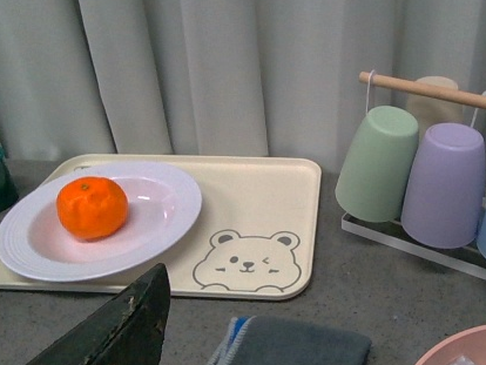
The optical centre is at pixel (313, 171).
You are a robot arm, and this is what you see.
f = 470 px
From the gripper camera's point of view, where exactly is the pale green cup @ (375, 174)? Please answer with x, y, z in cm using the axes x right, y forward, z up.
[6.1, 47.2, -0.3]
